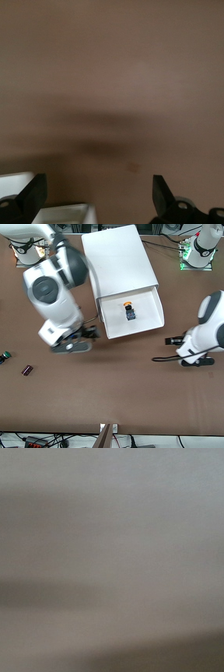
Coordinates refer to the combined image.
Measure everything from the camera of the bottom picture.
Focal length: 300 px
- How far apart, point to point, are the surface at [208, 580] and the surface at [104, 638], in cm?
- I'd say 14.5 cm.
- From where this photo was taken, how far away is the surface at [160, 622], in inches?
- Approximately 15.1 in.
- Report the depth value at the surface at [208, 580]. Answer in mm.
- The depth is 376 mm.
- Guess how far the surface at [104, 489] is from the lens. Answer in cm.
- The depth is 33.3 cm.
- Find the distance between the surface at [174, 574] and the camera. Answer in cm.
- I'd estimate 36.8 cm.
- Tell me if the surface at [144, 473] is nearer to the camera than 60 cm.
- yes
